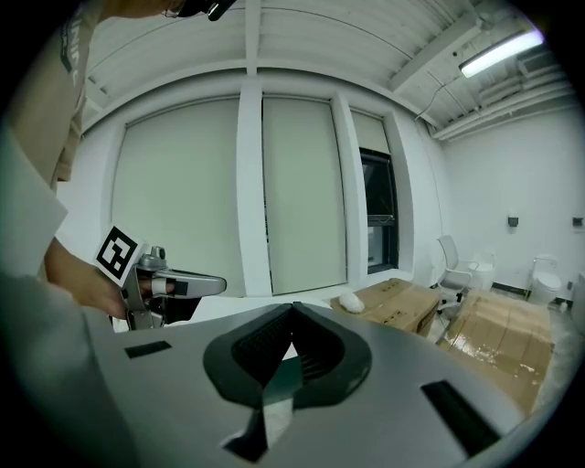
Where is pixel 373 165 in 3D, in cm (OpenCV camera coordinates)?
(98.9, -84.1, 148.3)

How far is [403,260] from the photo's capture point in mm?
1474

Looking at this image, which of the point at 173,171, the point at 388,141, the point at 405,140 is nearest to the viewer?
the point at 173,171

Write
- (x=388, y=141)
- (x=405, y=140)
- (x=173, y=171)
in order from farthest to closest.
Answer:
1. (x=388, y=141)
2. (x=405, y=140)
3. (x=173, y=171)

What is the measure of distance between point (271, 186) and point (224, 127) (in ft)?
2.58

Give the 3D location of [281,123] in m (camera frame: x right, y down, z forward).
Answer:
(-0.130, -1.108, 1.180)

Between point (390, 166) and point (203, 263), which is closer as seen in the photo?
point (203, 263)

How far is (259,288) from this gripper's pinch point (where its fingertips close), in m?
1.04

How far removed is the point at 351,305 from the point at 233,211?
1127mm

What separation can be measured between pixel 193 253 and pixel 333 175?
151.2 cm

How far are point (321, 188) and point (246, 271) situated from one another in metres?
1.00

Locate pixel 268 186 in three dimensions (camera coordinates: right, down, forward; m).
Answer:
(-0.229, -0.415, 1.186)

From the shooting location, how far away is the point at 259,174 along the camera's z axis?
1010mm

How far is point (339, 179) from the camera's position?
1311 mm

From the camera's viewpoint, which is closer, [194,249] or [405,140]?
[194,249]

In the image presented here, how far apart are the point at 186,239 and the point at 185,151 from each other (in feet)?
2.76

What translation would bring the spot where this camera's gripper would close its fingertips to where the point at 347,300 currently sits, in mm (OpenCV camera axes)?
(336, 356, 658)

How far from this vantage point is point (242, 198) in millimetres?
993

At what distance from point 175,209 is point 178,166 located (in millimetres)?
412

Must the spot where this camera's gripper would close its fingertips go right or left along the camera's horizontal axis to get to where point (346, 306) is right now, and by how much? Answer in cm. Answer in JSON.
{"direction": "right", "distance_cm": 32.5}

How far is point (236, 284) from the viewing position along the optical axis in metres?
1.14

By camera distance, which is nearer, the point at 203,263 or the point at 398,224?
the point at 203,263

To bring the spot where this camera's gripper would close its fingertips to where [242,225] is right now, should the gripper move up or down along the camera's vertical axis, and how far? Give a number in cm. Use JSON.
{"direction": "up", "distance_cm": 11.3}

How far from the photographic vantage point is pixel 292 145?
1.21 meters

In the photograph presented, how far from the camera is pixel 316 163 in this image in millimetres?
1261

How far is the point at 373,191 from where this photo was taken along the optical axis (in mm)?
1492

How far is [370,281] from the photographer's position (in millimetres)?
1359
